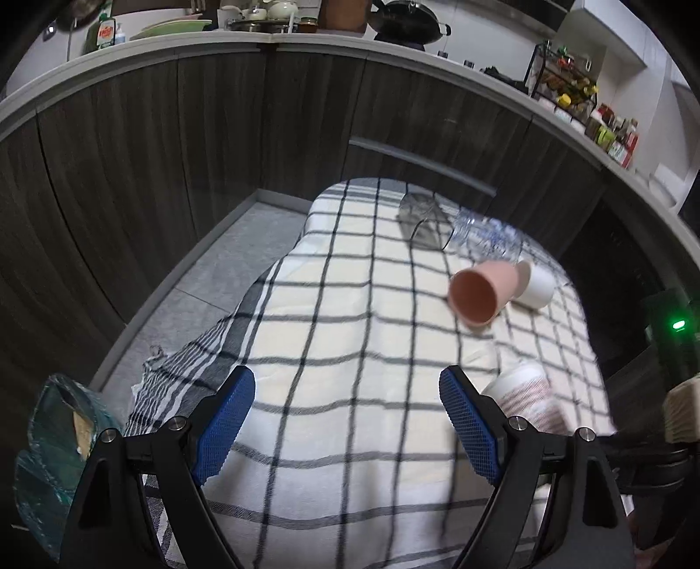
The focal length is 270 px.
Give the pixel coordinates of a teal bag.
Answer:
(52,442)

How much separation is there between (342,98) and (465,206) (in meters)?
0.61

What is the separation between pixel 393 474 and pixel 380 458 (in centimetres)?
1.9

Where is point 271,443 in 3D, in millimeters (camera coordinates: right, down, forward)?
(-61, 119, 189)

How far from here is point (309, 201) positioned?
1.12 meters

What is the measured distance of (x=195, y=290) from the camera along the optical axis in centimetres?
82.6

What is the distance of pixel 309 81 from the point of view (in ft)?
2.35

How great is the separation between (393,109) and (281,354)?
2.855ft

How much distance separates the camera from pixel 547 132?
0.59m

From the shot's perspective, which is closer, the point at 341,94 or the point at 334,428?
the point at 334,428

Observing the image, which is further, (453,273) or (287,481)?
(453,273)

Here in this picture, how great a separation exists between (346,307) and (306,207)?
37.58 inches

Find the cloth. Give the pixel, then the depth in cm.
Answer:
[350, 332], 28.3 cm

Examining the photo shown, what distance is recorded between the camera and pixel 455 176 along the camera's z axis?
84.6 cm

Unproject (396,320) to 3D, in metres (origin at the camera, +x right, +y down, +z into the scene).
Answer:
(0.057, 0.027, 0.305)

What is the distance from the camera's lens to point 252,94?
0.72 metres

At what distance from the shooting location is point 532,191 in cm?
77.0

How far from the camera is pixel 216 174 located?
2.575 feet

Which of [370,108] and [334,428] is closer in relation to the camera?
[334,428]
